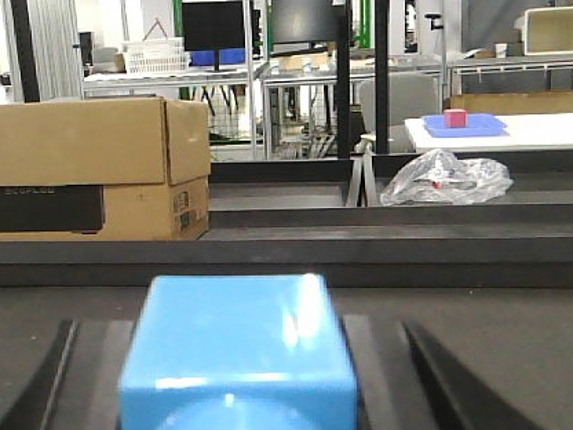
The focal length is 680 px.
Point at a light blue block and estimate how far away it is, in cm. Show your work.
Pixel: (238, 382)
Endpoints: (121, 406), (356, 406)
Span in pixels = 356 − 121 = 235 px
Physical span ≈ 2.9 cm
Depth = focal length × physical span ÷ span in pixels = 680 × 2.9 ÷ 235 = 8.4 cm
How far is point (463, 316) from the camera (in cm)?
86.9
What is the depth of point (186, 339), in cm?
9.4
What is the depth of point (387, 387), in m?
0.093
